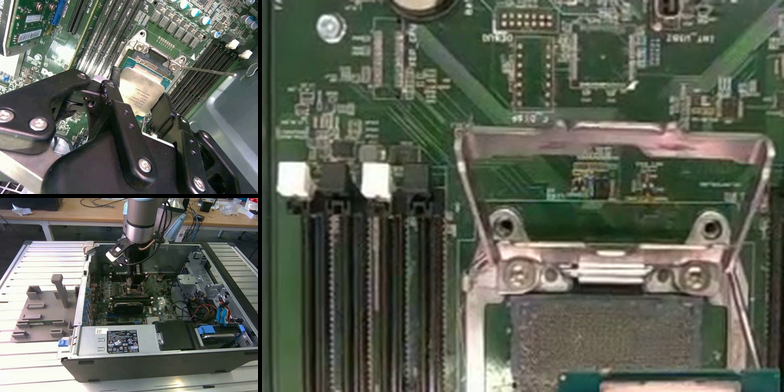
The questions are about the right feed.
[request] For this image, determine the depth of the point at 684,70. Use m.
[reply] I'd estimate 0.199 meters.
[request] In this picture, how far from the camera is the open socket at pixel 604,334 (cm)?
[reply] Somewhere near 19.8 centimeters.
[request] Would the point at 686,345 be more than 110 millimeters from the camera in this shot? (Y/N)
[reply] Y
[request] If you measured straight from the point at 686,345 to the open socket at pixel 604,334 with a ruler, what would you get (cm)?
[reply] Straight line: 2.3 centimeters.
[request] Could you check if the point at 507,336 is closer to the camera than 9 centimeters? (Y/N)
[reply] N
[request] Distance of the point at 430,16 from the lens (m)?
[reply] Its depth is about 0.204 meters.
